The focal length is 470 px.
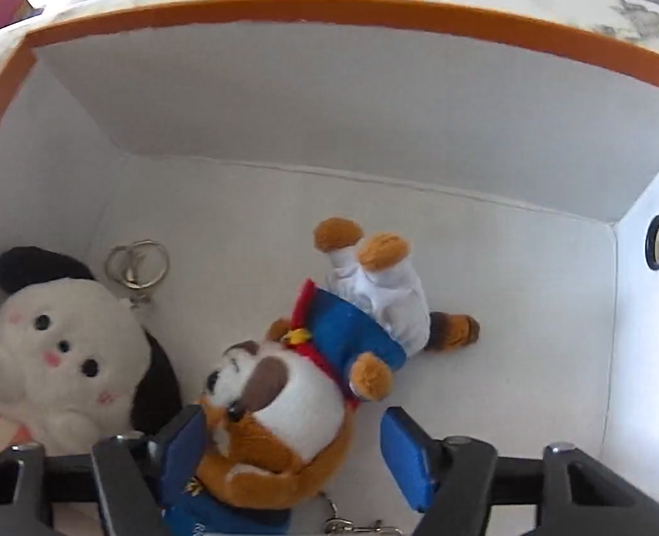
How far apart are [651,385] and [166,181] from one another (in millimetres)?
266

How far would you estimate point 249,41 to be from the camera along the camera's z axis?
0.17 meters

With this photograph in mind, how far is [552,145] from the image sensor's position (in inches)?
7.14

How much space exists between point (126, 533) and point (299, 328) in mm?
123

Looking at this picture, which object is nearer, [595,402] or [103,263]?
[595,402]

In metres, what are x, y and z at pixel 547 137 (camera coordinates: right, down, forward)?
(0.090, -0.055, 0.178)

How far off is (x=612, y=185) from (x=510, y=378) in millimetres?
102

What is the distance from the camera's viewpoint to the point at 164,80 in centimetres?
20.2

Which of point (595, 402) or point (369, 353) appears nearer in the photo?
point (369, 353)

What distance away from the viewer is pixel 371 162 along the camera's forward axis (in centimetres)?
23.3

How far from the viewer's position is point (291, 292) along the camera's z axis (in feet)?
0.77

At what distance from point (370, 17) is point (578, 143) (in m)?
0.10

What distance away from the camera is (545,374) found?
202mm

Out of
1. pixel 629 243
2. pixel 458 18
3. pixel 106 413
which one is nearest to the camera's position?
pixel 458 18

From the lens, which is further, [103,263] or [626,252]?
[103,263]

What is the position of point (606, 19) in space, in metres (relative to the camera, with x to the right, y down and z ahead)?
(0.215, -0.194, 0.284)

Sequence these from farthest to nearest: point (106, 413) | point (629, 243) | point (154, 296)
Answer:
1. point (154, 296)
2. point (629, 243)
3. point (106, 413)

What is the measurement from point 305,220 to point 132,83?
4.44 inches

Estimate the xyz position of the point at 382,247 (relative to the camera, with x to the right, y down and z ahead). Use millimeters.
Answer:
(18, -7, 166)

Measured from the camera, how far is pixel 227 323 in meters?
0.23

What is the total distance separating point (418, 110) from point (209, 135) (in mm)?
114

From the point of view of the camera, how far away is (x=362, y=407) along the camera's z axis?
209mm

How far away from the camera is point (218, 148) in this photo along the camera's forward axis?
0.25 meters
